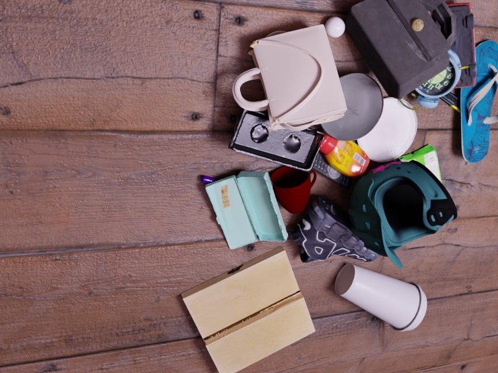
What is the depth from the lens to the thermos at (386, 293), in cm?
133.5
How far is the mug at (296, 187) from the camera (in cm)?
115.4
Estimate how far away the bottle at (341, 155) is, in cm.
117.2
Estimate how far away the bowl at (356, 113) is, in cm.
113.3
